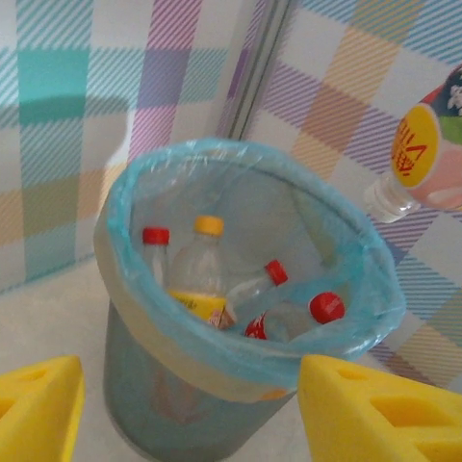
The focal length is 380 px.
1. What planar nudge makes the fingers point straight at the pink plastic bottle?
right by 12.7 cm, then up by 2.9 cm
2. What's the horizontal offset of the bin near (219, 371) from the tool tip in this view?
right by 2.1 cm
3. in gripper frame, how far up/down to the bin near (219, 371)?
down by 11.9 cm
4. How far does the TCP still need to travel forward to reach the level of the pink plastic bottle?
11.6 cm
